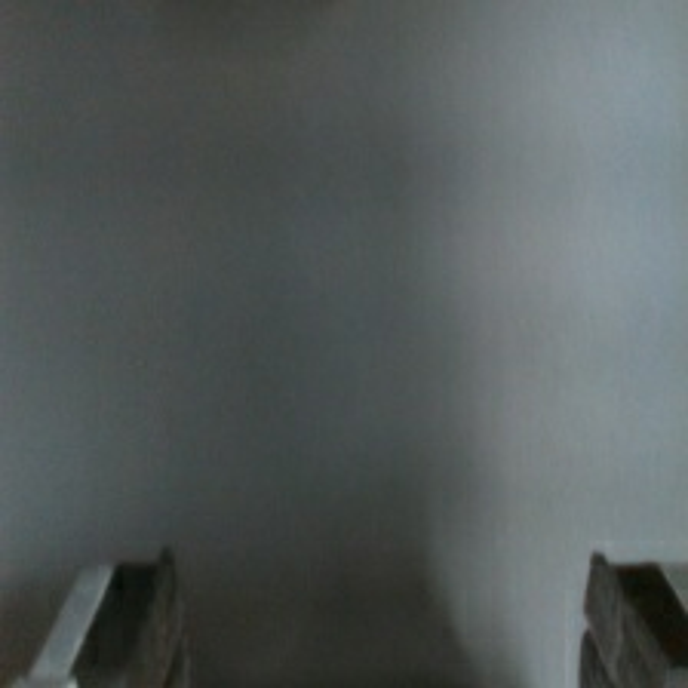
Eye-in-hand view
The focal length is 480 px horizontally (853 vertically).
Input: please estimate depth for pixel (293, 397)
Output: around 12.4 centimeters
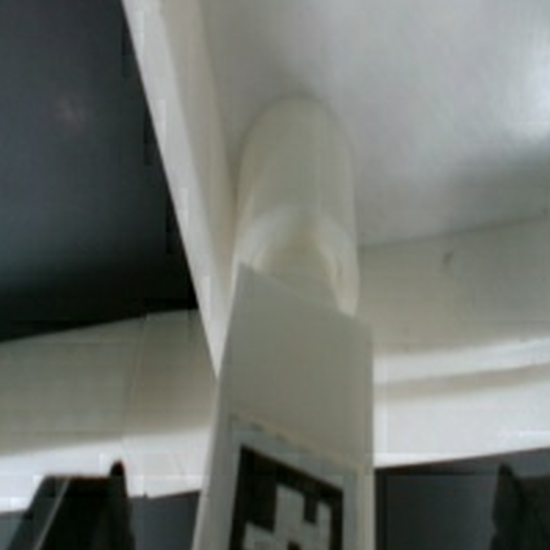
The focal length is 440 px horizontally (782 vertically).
Input: please estimate depth for pixel (42, 208)
Output: around 14.2 centimeters
